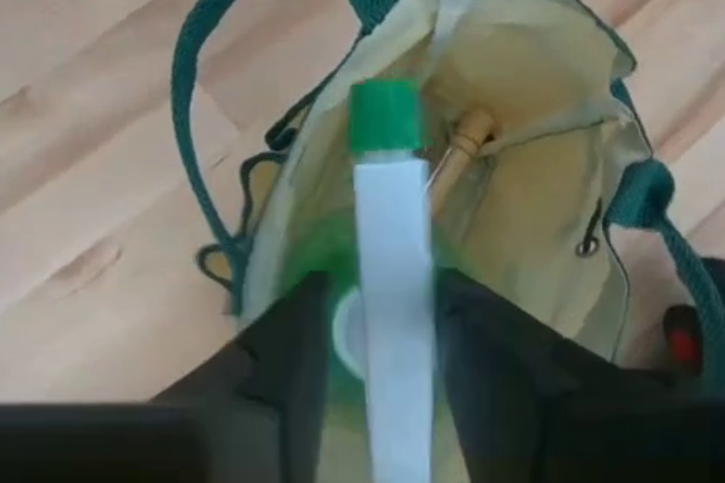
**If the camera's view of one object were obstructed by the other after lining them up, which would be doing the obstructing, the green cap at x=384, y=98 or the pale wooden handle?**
the green cap

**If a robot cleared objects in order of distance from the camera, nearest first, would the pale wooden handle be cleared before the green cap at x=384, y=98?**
no

